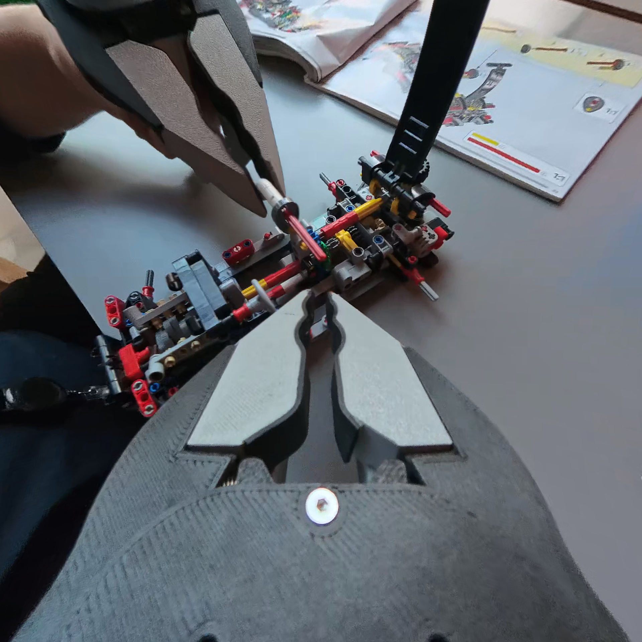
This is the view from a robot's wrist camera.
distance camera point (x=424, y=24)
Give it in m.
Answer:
0.299 metres
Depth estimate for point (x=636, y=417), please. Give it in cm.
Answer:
15.2 centimetres
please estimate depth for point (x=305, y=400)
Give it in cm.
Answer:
7.7 centimetres
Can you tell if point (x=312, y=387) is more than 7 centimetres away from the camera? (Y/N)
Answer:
Y
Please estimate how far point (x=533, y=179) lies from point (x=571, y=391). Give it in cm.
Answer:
16.5 centimetres
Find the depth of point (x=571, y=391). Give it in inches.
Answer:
6.3 inches
